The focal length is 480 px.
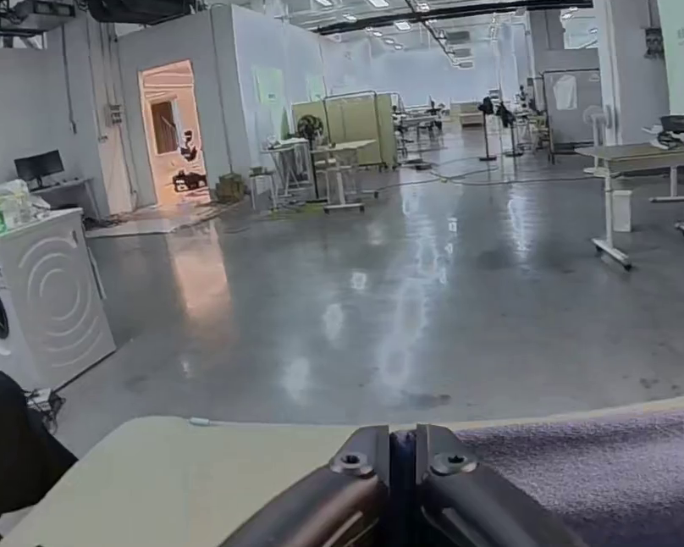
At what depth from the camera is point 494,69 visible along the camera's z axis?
20.435 ft

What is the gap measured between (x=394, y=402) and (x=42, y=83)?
737.7 cm

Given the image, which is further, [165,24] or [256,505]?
[165,24]

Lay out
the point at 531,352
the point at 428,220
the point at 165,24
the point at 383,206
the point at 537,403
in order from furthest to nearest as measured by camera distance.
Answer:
the point at 165,24 → the point at 383,206 → the point at 428,220 → the point at 531,352 → the point at 537,403

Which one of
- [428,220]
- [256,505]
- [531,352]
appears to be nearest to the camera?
[256,505]

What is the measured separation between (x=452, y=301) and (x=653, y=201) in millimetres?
2664

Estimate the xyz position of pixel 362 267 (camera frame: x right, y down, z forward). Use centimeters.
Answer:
(15.3, -4.6, 360.0)

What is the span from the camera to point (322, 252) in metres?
4.101

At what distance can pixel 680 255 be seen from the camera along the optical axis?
268.3 centimetres

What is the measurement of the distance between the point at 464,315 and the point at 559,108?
194.49 inches

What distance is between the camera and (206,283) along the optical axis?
3731 millimetres

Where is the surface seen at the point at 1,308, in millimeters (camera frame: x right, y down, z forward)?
(-1691, 215, 2036)

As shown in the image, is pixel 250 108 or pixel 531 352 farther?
pixel 250 108

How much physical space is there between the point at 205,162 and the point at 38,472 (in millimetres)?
6561

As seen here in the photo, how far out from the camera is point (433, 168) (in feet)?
21.702

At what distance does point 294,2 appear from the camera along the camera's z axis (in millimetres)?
6902

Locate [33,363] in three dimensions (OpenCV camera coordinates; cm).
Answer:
(-152.4, 47.3, 207.8)

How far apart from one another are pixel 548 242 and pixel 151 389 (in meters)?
2.842

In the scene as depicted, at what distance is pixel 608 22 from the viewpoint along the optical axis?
4.546 metres

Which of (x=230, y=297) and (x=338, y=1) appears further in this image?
(x=338, y=1)

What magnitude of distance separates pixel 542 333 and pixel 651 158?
4.637 feet

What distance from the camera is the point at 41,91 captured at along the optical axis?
6.257 m

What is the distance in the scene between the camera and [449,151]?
6691 millimetres
